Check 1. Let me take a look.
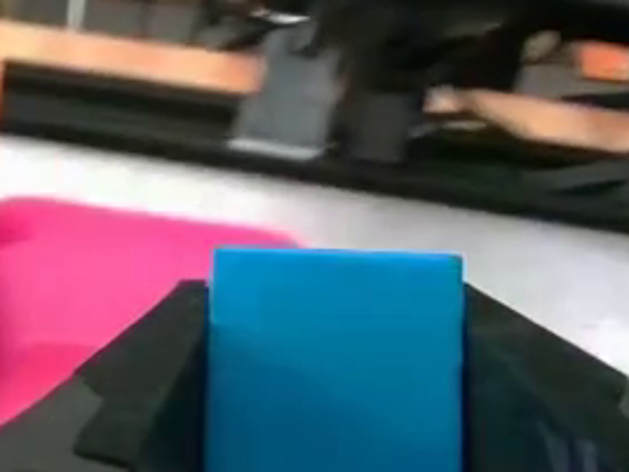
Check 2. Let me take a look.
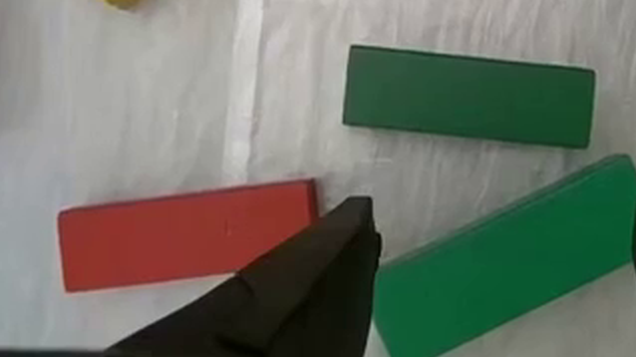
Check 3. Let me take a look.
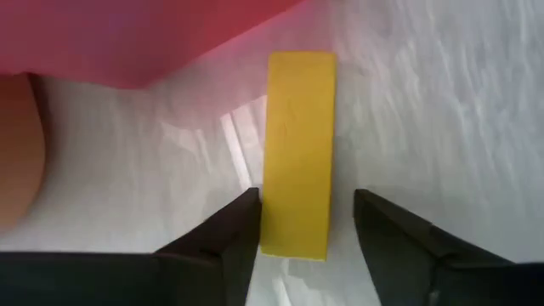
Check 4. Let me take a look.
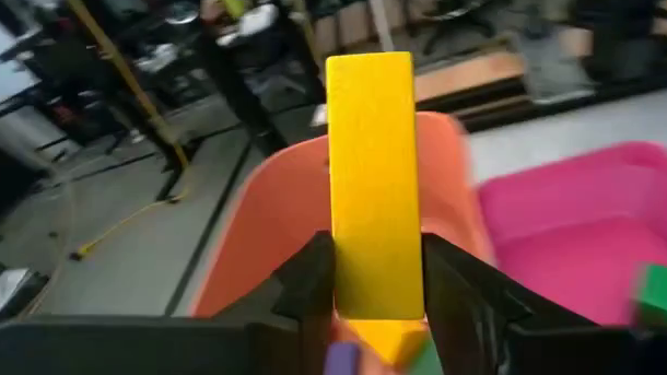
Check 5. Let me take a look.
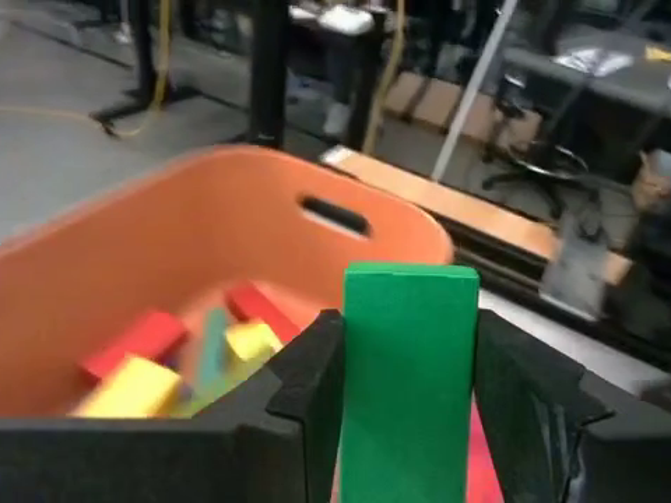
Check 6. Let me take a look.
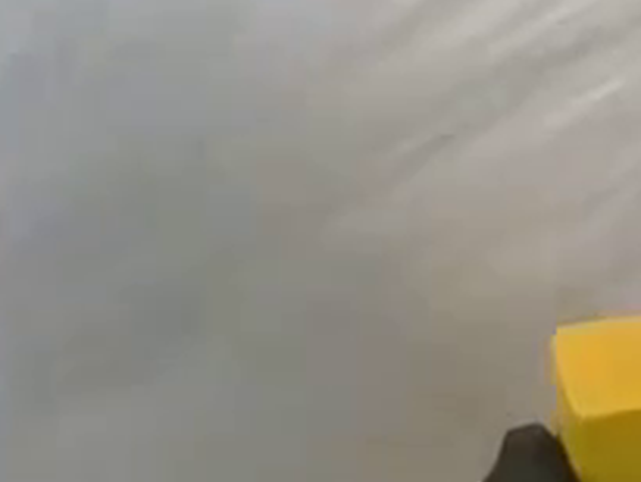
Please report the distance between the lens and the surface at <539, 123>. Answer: approximately 5.2 inches
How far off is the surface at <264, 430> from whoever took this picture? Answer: approximately 5.4 inches
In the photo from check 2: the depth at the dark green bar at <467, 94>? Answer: approximately 7.4 inches
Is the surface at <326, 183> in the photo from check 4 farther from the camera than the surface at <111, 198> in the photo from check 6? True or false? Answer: true
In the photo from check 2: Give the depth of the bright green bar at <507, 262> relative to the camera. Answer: approximately 7.4 inches
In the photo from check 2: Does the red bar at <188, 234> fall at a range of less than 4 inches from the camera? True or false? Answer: false
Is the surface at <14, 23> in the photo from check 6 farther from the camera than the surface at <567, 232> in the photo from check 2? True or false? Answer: false
